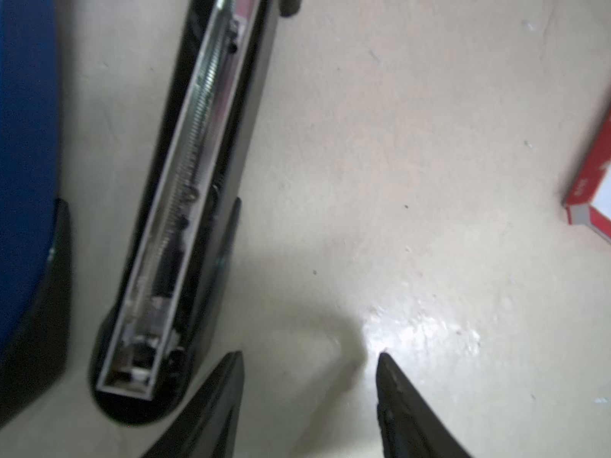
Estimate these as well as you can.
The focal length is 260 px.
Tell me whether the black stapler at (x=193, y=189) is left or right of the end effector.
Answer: left
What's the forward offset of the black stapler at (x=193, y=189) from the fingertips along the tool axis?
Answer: 0.008 m
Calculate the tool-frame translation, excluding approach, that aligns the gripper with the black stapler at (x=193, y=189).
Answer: 0.031 m left, 0.062 m up
